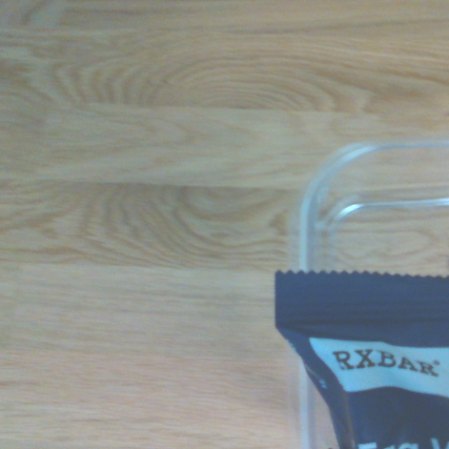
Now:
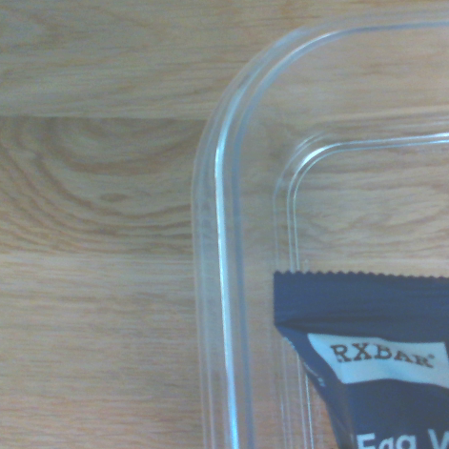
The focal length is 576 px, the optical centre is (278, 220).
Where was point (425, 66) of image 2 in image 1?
[415, 159]
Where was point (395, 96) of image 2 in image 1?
[396, 177]
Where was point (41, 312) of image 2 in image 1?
[171, 303]
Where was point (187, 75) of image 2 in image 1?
[266, 161]
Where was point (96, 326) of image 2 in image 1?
[204, 313]
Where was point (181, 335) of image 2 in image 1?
[257, 321]
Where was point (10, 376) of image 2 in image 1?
[150, 342]
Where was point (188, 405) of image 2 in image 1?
[260, 366]
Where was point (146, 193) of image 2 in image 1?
[238, 232]
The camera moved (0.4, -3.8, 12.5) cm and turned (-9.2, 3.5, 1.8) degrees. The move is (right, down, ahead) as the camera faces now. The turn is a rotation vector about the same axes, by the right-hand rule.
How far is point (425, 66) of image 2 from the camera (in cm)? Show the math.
Same point in image 1: (415, 159)
Lens distortion: small
With the camera's turn undone = (415, 159) rotated by (9.2, -3.5, -1.8) degrees = (378, 61)
Disparity in x = 378 - 425 = -47 px
Pixels from centre = 378 - 278 = 100 px
Depth = (focal length * move right - pixels from centre * move ahead) / disparity = (576 * 0.4 - 100 * 12.5) / (-47) = (230.4 - 1250) / (-47) = -1019.6 / (-47) = 21.7 cm
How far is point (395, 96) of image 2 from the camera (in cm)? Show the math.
Same point in image 1: (396, 177)
Lens distortion: small
With the camera's turn undone = (396, 177) rotated by (9.2, -3.5, -1.8) degrees = (359, 80)
Disparity in x = 359 - 395 = -36 px
Pixels from centre = 359 - 278 = 81 px
Depth = (focal length * move right - pixels from centre * move ahead) / disparity = (576 * 0.4 - 81 * 12.5) / (-36) = (230.4 - 1012.5) / (-36) = -782.1 / (-36) = 21.7 cm
